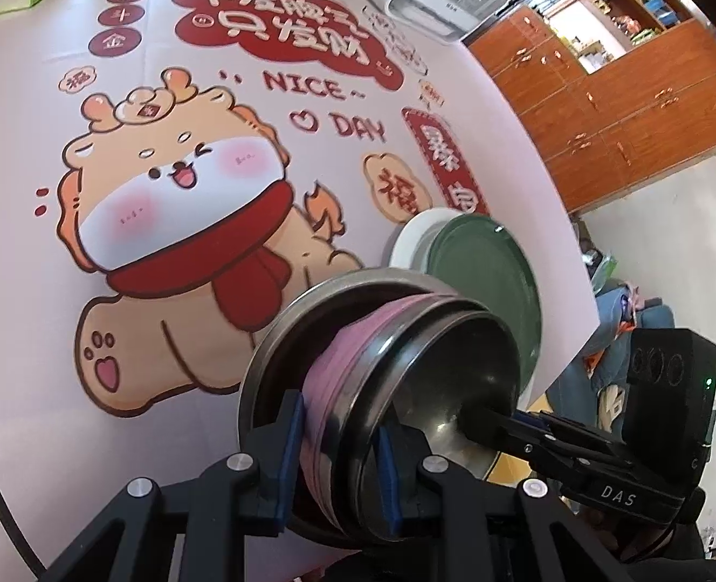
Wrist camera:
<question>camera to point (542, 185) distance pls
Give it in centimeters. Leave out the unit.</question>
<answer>61.5</answer>
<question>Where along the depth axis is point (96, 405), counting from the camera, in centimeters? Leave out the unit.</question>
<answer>12.7</answer>
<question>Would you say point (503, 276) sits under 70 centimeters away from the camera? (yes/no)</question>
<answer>Yes.</answer>
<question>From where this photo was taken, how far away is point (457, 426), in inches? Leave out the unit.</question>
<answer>6.5</answer>
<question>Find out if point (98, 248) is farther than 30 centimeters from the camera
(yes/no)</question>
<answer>No.</answer>
